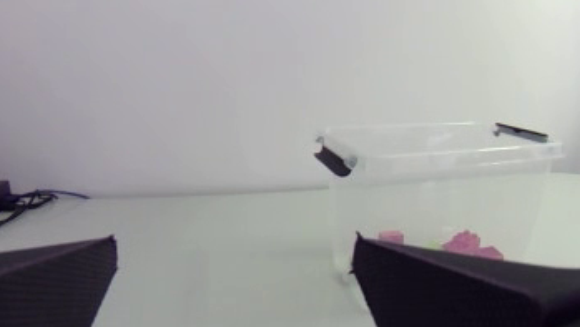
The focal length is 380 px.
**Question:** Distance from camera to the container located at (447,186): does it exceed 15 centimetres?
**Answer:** yes

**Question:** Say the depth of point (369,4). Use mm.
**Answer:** approximately 753 millimetres

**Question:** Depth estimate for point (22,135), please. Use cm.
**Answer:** approximately 69.4 centimetres

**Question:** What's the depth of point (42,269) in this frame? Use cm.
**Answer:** approximately 6.1 centimetres

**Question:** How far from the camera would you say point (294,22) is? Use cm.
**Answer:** approximately 73.8 centimetres

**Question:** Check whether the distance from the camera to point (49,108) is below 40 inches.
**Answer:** yes

